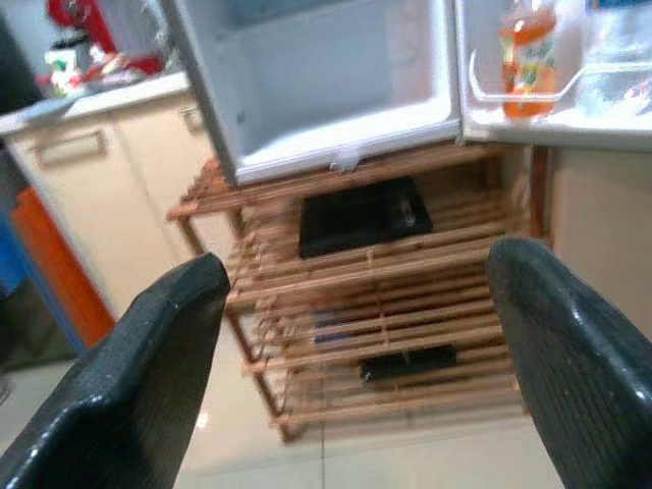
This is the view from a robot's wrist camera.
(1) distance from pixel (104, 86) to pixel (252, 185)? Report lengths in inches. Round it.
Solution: The Euclidean distance from pixel (104, 86) to pixel (252, 185) measures 24 inches.
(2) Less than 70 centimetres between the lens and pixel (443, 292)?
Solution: no
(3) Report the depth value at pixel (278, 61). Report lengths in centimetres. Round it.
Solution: From the lens, pixel (278, 61) is about 78 centimetres away.
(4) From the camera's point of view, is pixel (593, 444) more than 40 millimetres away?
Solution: yes
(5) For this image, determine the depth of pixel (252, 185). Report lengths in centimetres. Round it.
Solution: Measured from the camera, pixel (252, 185) is 70 centimetres away.
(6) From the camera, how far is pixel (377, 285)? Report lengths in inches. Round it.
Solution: The distance from the camera to pixel (377, 285) is 37 inches.
